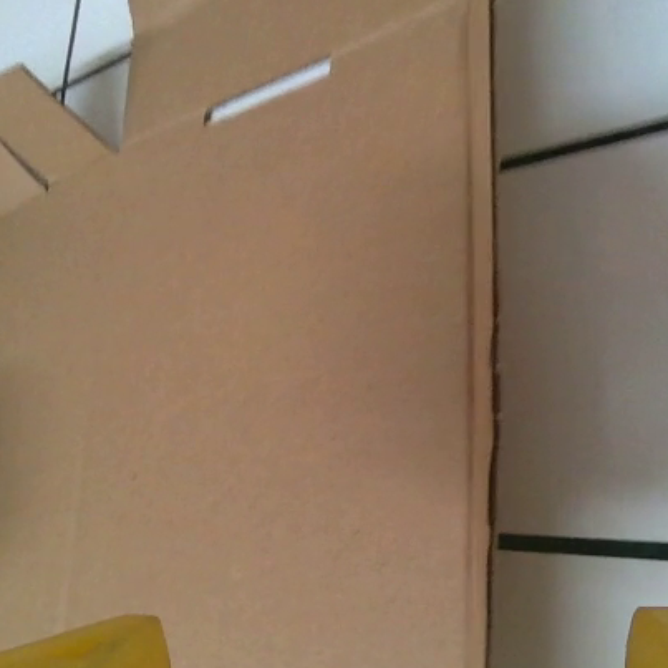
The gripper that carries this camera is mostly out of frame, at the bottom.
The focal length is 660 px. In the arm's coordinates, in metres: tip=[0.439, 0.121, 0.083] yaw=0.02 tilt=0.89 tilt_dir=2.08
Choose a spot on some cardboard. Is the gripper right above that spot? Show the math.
Cardboard: pixel (184, 390)
Going straight down, the gripper lands at: (546, 628)
Gap right in the image ≈ -0.120 m
Gap up in the image ≈ 0.078 m
Image right, in the arm's axes = (cos(yaw), sin(yaw)) = (cos(0.02), sin(0.02)) = (1.000, 0.020)
Image up, in the arm's axes = (-sin(yaw), cos(yaw)) = (-0.020, 1.000)
Move = gap right × image right + gap up × image up = -0.120 × (1.000, 0.020) + 0.078 × (-0.020, 1.000) = (-0.122, 0.076) m
New position = tip + move = (0.439, 0.121) + (-0.122, 0.076) = (0.317, 0.197) m
Length of the move = √((-0.122)² + 0.076²) = 0.144 m
Lined up (within 0.02 m)? 0.144 ≥ 0.02, so no
